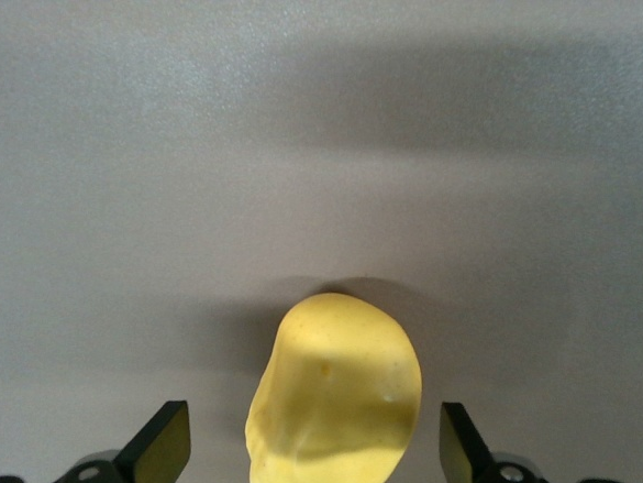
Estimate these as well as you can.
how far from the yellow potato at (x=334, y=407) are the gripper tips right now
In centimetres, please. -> 3.4 cm.
